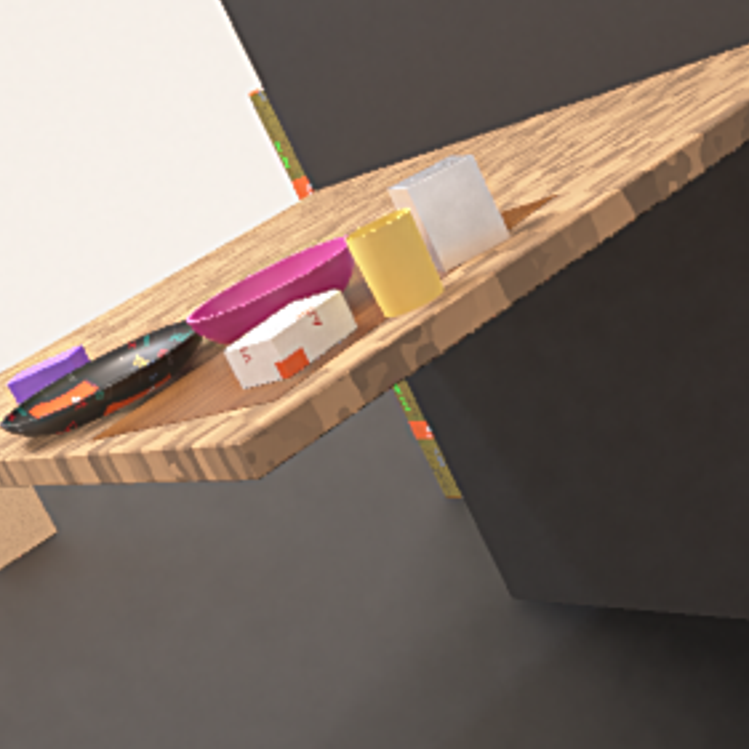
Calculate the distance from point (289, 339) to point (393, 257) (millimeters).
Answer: 96mm.
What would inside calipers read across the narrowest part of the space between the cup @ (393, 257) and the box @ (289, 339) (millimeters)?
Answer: 21mm.
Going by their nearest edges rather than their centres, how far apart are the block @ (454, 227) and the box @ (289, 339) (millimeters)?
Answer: 95mm.
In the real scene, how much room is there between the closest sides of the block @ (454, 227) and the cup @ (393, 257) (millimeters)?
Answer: 41mm.
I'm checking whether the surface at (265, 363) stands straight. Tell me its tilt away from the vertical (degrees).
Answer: 0°.
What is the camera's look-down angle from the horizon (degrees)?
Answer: 13°.
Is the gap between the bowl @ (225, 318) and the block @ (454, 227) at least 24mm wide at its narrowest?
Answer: Yes.
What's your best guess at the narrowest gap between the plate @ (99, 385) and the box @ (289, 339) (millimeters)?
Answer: 157mm.
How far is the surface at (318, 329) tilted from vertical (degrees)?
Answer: 0°.
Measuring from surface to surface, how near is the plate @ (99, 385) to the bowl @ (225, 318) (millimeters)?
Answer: 14mm.
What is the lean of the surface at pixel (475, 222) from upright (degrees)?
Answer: 0°.
